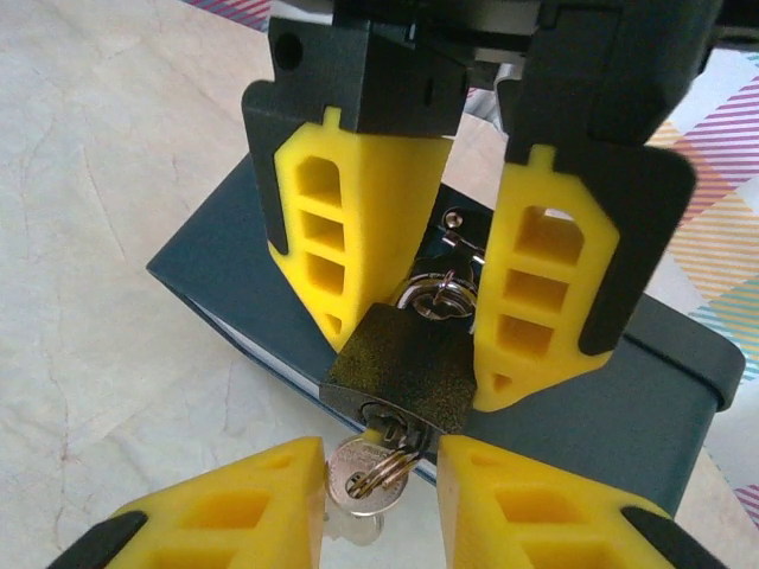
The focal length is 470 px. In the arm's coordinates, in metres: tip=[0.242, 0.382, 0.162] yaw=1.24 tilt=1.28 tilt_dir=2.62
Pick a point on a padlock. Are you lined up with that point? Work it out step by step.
Padlock: pixel (403, 377)
Where the gripper would land, going straight down: (377, 464)
Gap right in the image ≈ 0.002 m
Gap up in the image ≈ 0.016 m
Image right, in the arm's axes = (cos(yaw), sin(yaw)) = (cos(1.24), sin(1.24)) = (0.325, 0.946)
Image up, in the arm's axes = (-sin(yaw), cos(yaw)) = (-0.946, 0.325)
Move = gap right · image right + gap up · image up = 0.002 · (0.325, 0.946) + 0.016 · (-0.946, 0.325) = (-0.014, 0.007) m
Goal = tip + move = (0.242, 0.382) + (-0.014, 0.007) = (0.228, 0.389) m
Length of the move = √((-0.014)² + 0.007²) = 0.016 m
Lined up (within 0.02 m)? 0.016 < 0.02, so yes
